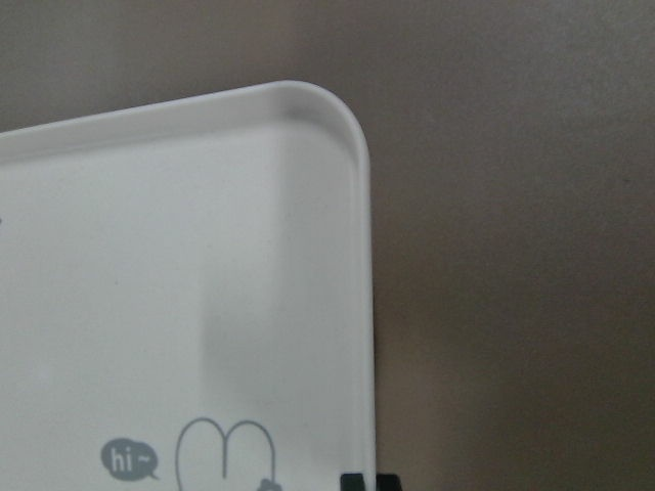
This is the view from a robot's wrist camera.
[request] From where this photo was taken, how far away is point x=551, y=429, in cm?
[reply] 19.4 centimetres from the camera.
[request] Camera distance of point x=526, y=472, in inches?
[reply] 7.7 inches.
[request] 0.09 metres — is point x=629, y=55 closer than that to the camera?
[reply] No.
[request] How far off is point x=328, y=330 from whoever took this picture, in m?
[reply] Roughly 0.199 metres from the viewpoint.
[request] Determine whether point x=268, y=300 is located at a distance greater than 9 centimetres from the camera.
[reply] Yes.
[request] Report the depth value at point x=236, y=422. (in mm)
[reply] It's about 206 millimetres away.
